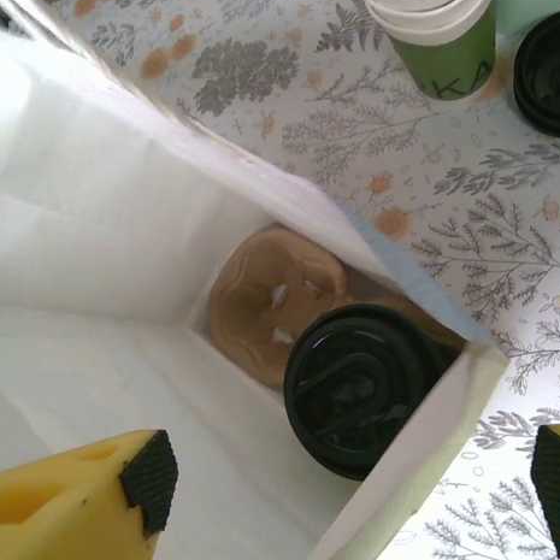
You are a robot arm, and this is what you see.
Counting only the direction the gripper points, the brown pulp carrier tray seen at (267, 301) is ahead of the jaw tips by 246 mm.
To bring the tool in line with the brown pulp carrier tray seen at (267, 301), nudge it left.
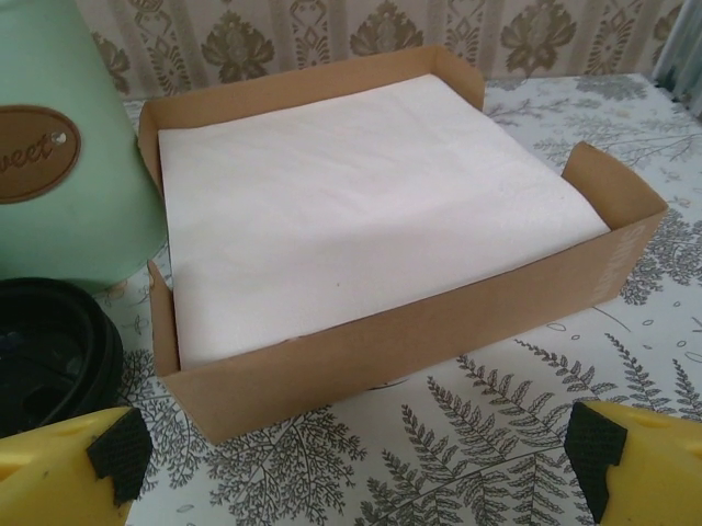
Counting only the direction the gripper points, the mint-green cup seen at (66, 164) is ahead of the jaw tips by 124 mm.
To bring the tool in line with the mint-green cup seen at (66, 164), nudge it left.
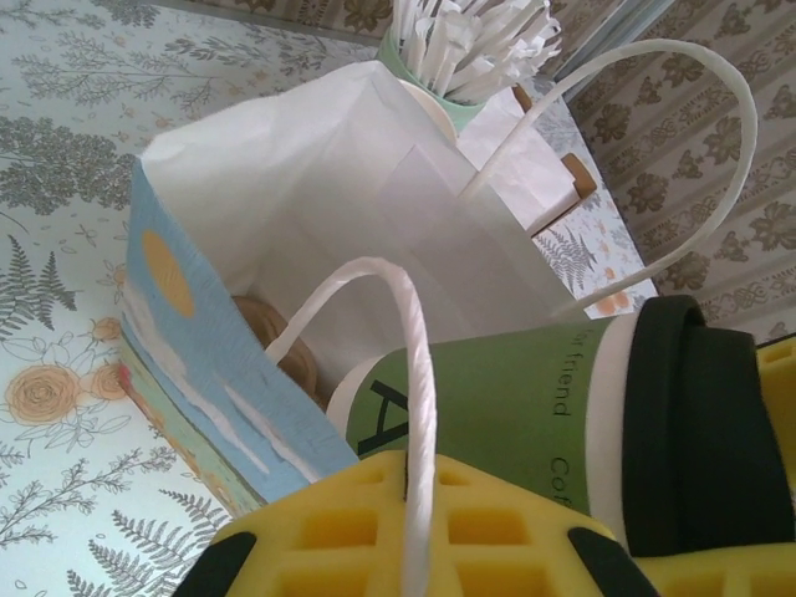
Counting only the direction the gripper points, the coffee cup seen at (510, 404) is ahead of the jaw tips by 25 mm.
To bring the tool in line with the brown pulp tray seen at (264, 326), nudge it left.
